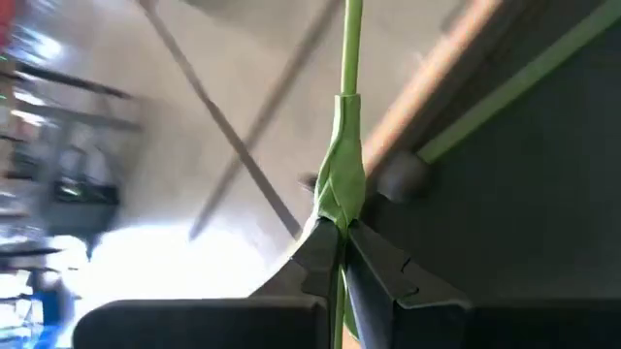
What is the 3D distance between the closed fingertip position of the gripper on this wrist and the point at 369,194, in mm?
233

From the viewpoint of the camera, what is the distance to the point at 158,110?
2.542 meters

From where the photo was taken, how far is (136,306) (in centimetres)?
3.4

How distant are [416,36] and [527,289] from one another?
1.213m

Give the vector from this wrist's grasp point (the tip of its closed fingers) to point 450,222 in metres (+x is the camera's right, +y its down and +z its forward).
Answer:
(0.113, 0.022, 0.172)

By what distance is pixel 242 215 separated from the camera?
5.727 feet

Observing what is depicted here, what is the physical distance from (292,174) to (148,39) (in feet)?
7.494

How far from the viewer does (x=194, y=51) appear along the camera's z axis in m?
2.290

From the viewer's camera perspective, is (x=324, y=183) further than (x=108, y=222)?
No

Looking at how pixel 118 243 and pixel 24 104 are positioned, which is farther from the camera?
pixel 118 243

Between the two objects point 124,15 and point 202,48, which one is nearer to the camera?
point 202,48

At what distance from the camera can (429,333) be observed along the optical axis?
4.5 cm

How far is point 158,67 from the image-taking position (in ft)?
8.692

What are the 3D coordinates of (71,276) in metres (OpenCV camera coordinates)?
(-2.613, 1.076, 3.357)

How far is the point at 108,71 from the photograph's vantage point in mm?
3414

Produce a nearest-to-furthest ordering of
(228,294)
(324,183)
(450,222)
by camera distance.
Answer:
(324,183), (450,222), (228,294)

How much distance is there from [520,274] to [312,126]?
130.6cm

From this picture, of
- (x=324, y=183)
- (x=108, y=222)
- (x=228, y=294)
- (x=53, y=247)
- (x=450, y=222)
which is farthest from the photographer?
(x=53, y=247)

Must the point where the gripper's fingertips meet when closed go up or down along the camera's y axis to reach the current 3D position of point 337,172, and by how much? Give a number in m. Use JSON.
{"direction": "up", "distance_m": 0.021}

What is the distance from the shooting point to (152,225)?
94.32 inches

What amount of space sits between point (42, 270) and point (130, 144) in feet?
6.124

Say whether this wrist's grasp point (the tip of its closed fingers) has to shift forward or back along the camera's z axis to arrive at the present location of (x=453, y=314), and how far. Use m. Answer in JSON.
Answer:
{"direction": "back", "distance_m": 0.071}

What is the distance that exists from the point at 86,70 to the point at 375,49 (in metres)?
4.118

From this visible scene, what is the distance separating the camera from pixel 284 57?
1677mm

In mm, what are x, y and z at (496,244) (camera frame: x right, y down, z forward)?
(150, 56, 256)

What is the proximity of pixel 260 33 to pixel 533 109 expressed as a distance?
1837 mm

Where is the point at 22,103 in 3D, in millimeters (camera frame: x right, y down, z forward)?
(-1942, -495, 2080)
